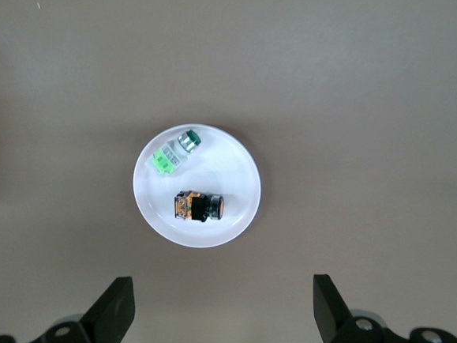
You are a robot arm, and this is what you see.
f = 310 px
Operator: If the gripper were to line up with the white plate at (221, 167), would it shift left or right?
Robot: left
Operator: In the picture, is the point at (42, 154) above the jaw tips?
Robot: yes
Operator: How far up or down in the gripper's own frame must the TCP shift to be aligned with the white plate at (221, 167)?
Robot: up by 3.0cm
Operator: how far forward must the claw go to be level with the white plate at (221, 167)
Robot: 28.3cm
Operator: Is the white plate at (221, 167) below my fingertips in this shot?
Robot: no
